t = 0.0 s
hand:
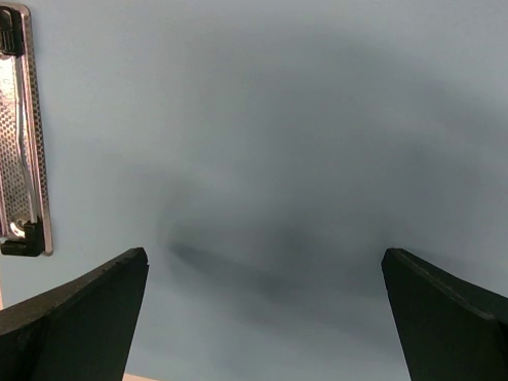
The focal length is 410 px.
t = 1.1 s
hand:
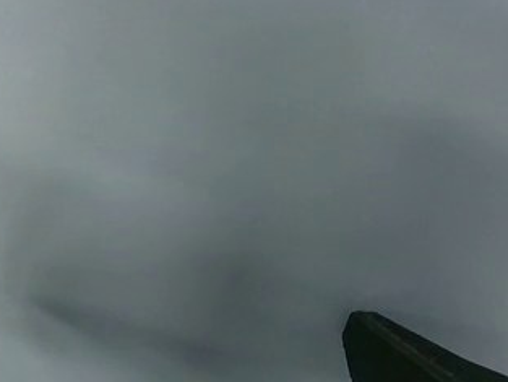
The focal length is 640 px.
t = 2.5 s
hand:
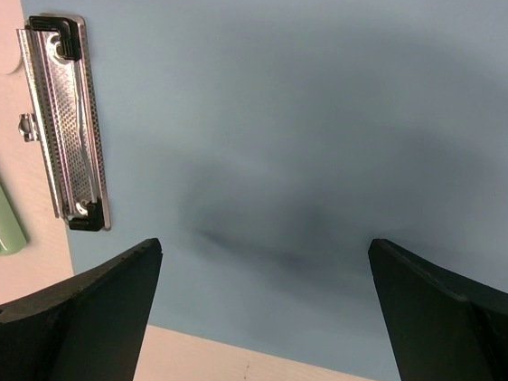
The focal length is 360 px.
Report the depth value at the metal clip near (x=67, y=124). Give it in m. 0.164
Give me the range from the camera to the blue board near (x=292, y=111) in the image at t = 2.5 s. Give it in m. 0.138
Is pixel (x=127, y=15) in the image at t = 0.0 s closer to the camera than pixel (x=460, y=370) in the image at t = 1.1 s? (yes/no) No
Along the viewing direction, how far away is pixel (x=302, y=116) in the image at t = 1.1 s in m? 0.140
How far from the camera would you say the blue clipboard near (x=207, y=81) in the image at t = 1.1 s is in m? 0.139
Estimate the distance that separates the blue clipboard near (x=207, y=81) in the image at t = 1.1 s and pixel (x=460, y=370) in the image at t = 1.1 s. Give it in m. 0.075
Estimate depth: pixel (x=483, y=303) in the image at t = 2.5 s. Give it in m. 0.076
